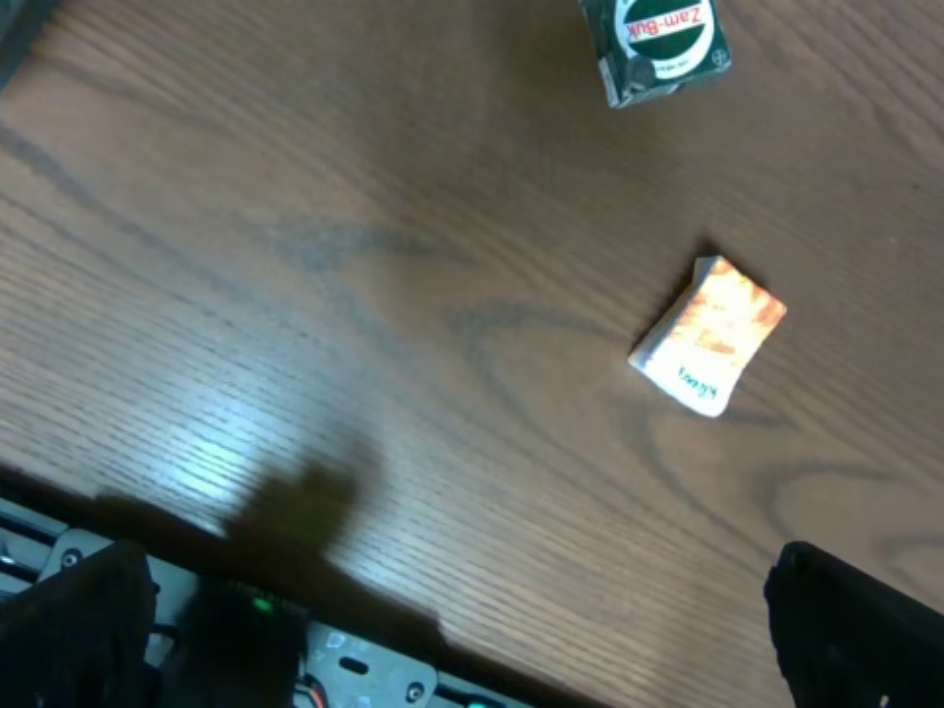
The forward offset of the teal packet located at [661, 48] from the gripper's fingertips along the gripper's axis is 11.3in.
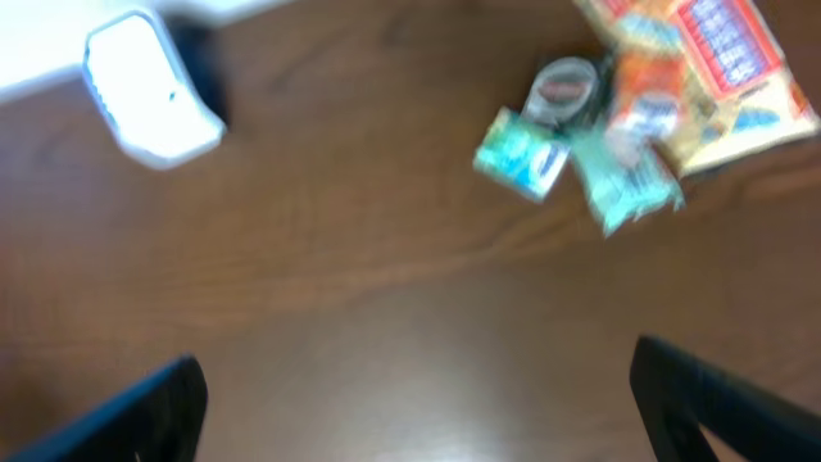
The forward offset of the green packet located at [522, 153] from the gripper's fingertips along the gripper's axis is 12.1in.
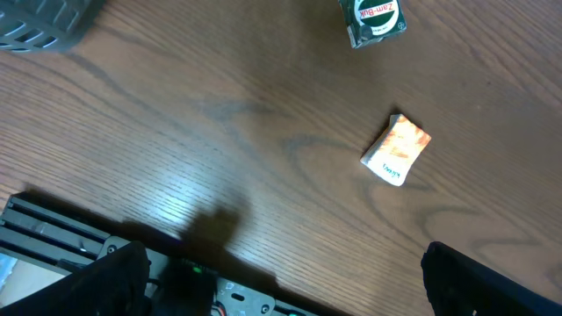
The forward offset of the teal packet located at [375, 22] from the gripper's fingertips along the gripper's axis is 11.3in.
